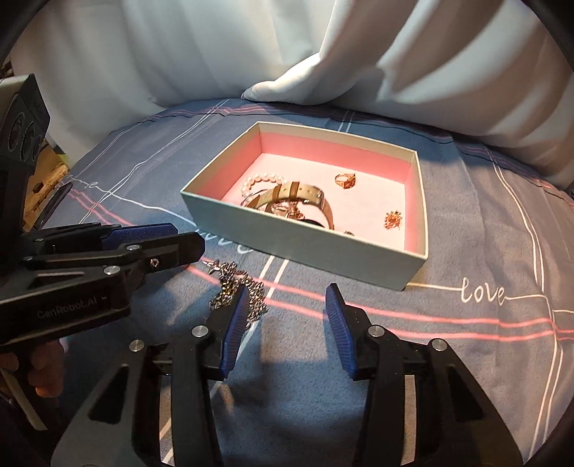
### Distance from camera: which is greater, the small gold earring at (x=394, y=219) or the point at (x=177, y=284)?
the small gold earring at (x=394, y=219)

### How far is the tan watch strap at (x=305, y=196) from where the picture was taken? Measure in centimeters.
15.1 cm

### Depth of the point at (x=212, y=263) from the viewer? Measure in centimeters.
18.3 cm

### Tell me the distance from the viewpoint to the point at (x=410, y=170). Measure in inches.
8.4 in

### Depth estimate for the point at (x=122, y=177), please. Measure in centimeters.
30.3 cm

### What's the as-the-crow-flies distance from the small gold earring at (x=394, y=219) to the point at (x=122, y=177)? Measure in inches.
16.4 in

